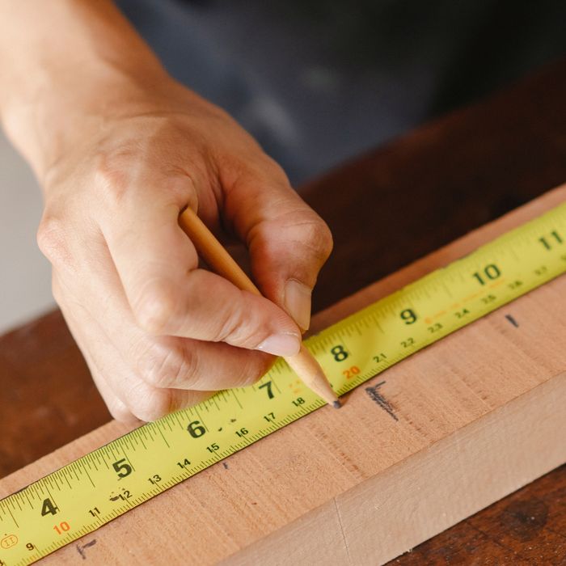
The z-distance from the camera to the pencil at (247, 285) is 12.0 inches.
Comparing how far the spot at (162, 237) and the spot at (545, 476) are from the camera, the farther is the spot at (545, 476).
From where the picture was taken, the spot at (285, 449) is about 12.3 inches away.
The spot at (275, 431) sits 12.5 inches from the camera.
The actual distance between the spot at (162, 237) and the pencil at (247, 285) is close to 1.3 inches.
